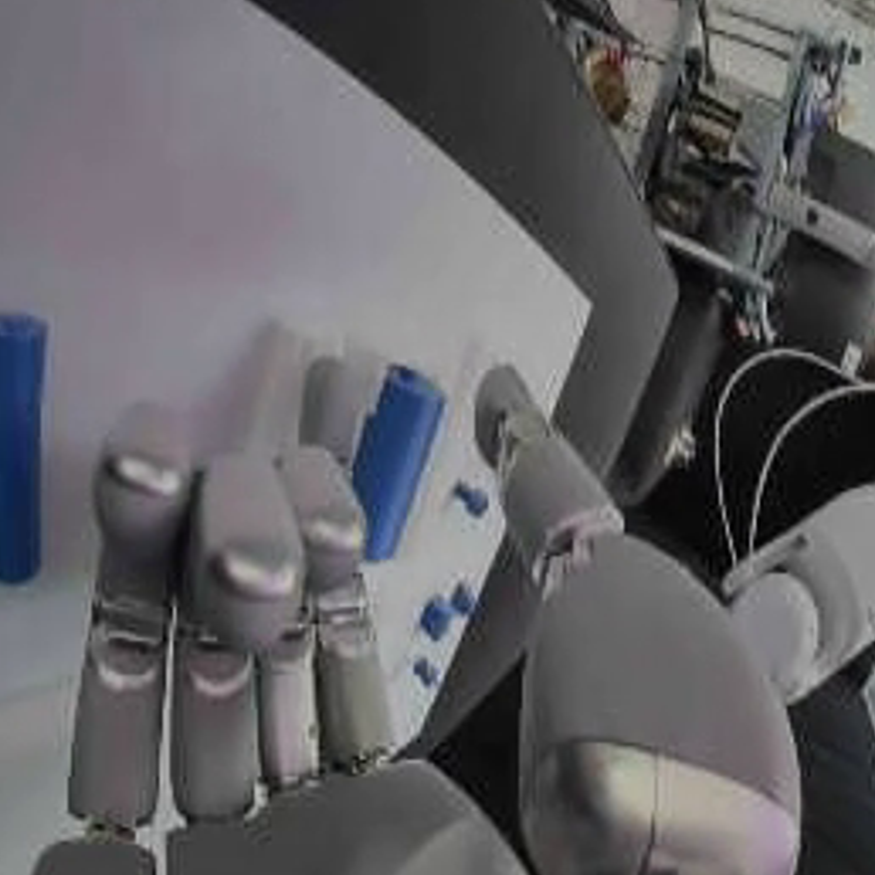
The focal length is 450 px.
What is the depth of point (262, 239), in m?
0.118
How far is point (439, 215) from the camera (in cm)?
16.3
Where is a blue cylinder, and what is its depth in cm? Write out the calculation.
Position in the image: (398, 439)
Edges: (358, 454), (422, 475)
Span in pixels = √((422 − 358)² + (475 − 454)²) = 67 px
Actual span ≈ 2.5 cm
Distance from the camera = focal length × actual span / span in pixels = 450 × 2.5 / 67 = 16.8 cm
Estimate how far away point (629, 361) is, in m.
0.481
